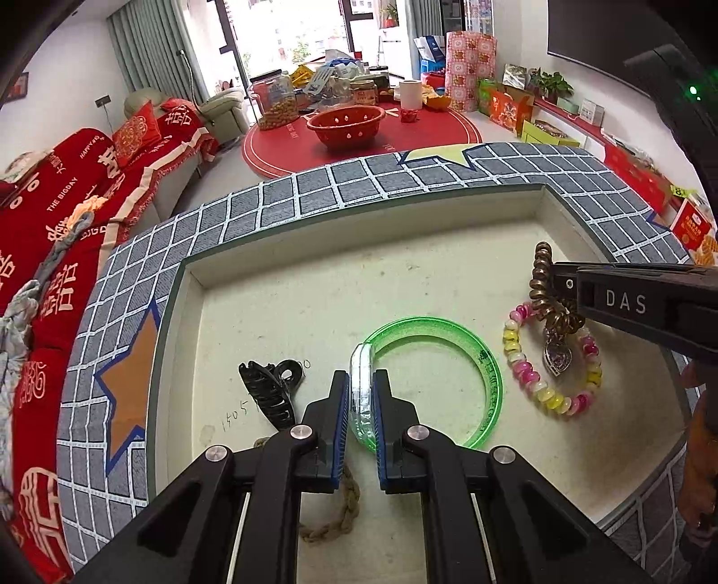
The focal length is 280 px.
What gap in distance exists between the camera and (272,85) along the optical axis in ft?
2.71

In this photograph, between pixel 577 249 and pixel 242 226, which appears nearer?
pixel 577 249

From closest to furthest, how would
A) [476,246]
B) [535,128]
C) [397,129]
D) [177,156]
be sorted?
[476,246]
[397,129]
[177,156]
[535,128]

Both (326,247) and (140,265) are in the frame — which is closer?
(326,247)

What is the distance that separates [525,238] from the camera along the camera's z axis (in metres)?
0.18

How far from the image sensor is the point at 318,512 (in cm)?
10.2

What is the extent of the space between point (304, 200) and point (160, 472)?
24.9 cm

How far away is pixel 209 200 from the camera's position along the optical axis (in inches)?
55.34

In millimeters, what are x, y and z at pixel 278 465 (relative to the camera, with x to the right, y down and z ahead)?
(-22, 41, 61)

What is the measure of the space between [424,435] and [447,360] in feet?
0.23

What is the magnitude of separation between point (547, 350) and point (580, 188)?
9.47 inches

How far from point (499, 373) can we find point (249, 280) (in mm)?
173

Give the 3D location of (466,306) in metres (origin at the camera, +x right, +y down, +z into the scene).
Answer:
(0.062, -0.001, 0.157)

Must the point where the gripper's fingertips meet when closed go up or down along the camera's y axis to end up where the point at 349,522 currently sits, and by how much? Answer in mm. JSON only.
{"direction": "down", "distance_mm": 62}

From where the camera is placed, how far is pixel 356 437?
0.12 meters

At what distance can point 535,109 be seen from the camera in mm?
1339

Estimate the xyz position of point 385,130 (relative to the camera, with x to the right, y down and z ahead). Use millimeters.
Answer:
(59, -461, 614)

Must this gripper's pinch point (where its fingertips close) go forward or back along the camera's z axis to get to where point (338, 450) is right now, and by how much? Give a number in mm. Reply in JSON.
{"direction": "back", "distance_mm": 59}

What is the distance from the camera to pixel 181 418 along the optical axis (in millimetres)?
129

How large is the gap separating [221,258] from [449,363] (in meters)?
0.16

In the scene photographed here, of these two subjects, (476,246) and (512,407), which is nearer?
(512,407)

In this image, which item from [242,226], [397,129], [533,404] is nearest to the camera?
[533,404]

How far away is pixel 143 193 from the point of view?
2.787 feet

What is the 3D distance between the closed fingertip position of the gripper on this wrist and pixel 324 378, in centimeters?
2.4

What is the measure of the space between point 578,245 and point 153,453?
29.9cm

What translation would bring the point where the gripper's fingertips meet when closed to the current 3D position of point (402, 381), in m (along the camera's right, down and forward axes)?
(0.020, 0.003, 0.005)

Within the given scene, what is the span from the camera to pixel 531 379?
11.8 cm
